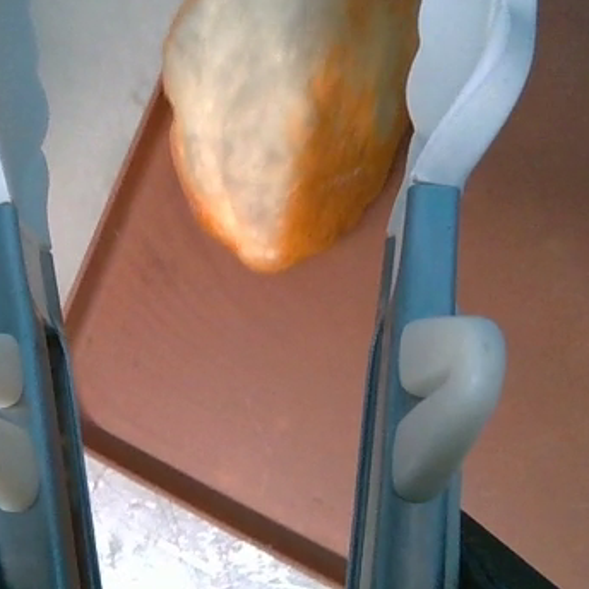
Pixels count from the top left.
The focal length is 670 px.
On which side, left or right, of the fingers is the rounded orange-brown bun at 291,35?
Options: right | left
right

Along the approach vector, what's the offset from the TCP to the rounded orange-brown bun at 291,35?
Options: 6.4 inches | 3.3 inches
6.4 inches

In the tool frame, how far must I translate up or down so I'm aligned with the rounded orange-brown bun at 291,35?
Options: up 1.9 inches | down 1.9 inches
up 1.9 inches

